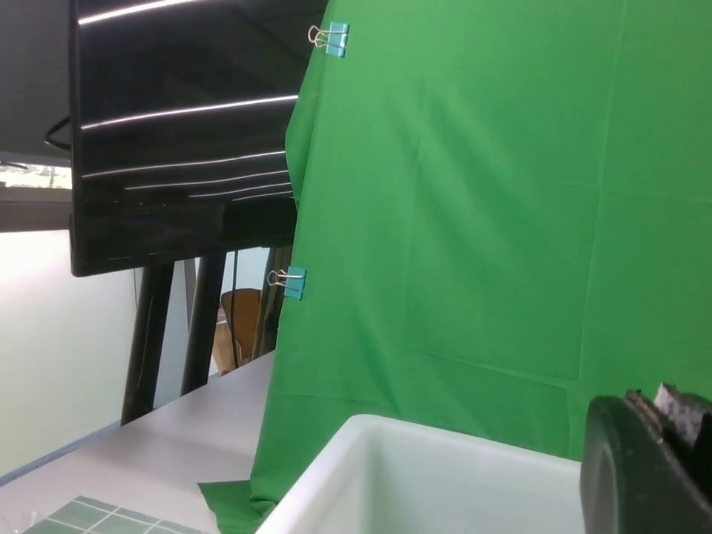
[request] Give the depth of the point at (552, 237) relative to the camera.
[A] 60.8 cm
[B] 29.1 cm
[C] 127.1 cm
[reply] A
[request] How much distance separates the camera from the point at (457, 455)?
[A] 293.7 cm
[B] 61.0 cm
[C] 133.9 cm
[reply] B
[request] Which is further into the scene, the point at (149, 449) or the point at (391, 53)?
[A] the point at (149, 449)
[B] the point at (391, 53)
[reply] A
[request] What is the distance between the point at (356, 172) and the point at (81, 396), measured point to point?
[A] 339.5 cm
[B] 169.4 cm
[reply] B
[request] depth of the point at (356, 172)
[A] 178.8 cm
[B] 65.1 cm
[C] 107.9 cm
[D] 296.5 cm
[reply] B
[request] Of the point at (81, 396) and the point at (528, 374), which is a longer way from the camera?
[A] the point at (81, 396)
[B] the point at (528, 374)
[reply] A
